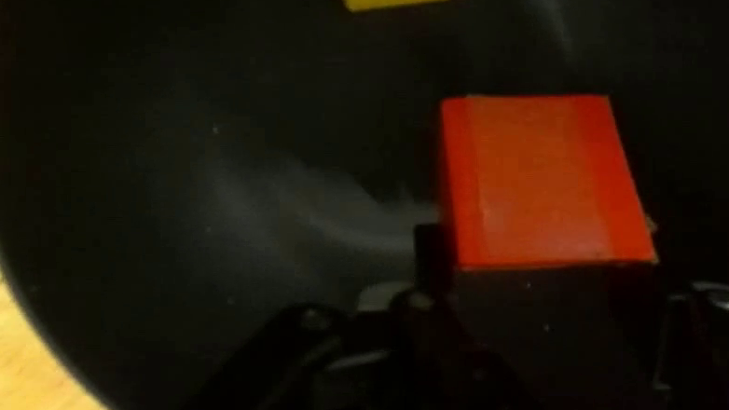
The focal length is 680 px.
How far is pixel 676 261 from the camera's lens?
16.6cm

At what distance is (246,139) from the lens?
0.19m

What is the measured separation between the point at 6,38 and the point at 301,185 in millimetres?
88

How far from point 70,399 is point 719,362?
0.638 ft

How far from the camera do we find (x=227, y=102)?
7.12 inches

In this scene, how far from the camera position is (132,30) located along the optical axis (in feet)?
0.51

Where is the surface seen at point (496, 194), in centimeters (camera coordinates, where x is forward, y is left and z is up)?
(14.6, -2.9, 0.2)

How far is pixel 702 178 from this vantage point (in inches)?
6.36

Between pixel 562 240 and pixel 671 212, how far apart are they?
0.05 metres

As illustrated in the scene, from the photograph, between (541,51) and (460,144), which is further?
(541,51)

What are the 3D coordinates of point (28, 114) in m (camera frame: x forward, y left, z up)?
(0.134, 0.063, 0.017)

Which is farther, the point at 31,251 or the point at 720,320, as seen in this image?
the point at 31,251

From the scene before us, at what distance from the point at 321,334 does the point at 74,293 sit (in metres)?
0.07

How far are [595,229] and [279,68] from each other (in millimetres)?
90

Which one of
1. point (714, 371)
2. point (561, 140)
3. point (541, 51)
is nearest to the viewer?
point (714, 371)

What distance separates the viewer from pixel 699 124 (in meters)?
0.16

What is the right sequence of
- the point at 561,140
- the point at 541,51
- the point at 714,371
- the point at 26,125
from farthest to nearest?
the point at 541,51
the point at 561,140
the point at 26,125
the point at 714,371

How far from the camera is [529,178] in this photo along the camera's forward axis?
0.15 m

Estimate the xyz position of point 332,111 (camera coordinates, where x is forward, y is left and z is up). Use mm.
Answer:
(187, 8, 25)

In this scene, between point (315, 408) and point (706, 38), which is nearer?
point (315, 408)

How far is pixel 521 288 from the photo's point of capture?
14.0cm

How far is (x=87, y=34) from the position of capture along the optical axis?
14.2 centimetres
